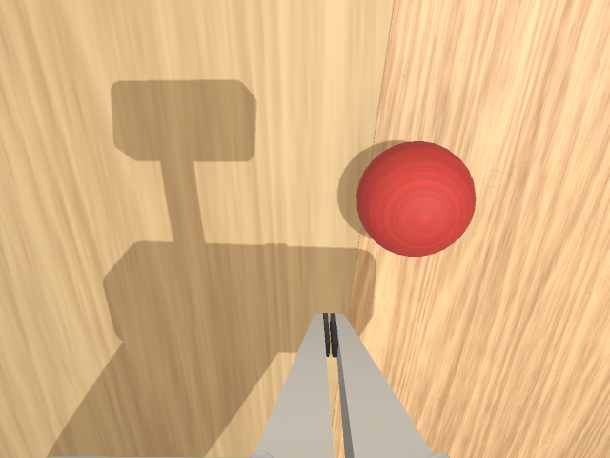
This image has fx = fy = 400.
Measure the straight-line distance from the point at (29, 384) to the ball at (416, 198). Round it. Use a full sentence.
The direct distance between the point at (29, 384) and the ball at (416, 198) works out to 0.33 m.
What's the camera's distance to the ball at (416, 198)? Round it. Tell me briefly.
The depth of the ball at (416, 198) is 0.17 m.
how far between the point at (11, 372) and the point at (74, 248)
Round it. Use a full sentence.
In the real scene, the point at (11, 372) and the point at (74, 248) are separated by 0.14 m, point to point.
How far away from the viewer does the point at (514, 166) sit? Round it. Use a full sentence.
From the look of it, the point at (514, 166) is 0.22 m from the camera.
